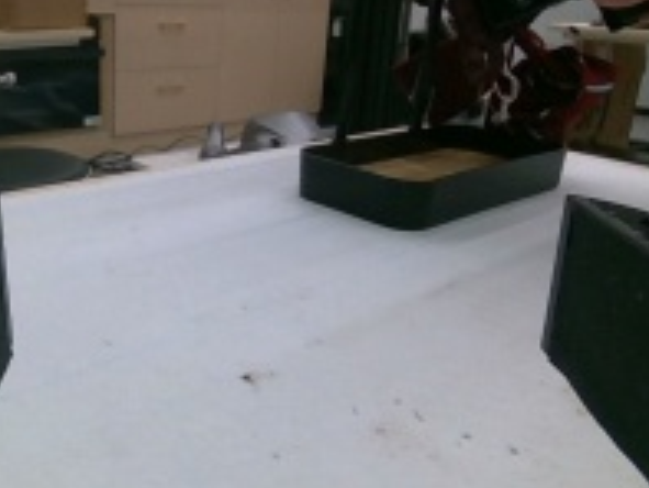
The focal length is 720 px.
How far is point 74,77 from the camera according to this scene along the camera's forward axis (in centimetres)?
272.3

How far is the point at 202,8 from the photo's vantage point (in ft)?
9.968

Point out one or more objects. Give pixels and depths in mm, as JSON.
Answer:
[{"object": "tray", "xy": [423, 192], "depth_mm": 425}]

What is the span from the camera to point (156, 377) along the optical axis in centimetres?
25.2

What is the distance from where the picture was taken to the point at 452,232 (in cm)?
43.7

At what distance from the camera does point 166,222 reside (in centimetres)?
40.6

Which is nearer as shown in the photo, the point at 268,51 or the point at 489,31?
the point at 489,31

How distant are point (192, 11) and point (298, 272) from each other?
289.3cm

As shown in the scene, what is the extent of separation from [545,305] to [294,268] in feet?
0.381

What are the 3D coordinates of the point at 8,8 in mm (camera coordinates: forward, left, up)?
(1489, 708, 529)

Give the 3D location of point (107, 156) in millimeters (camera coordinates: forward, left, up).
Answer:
(2859, 903, 361)

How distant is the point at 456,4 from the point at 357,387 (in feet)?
1.124

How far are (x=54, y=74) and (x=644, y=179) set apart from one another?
250.5 cm

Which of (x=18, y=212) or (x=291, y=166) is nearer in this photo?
(x=18, y=212)

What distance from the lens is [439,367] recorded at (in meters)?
0.284

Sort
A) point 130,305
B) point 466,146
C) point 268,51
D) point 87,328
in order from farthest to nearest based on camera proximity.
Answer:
point 268,51
point 466,146
point 130,305
point 87,328

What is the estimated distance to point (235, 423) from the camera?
233 mm

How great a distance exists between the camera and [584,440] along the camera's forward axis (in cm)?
25.0
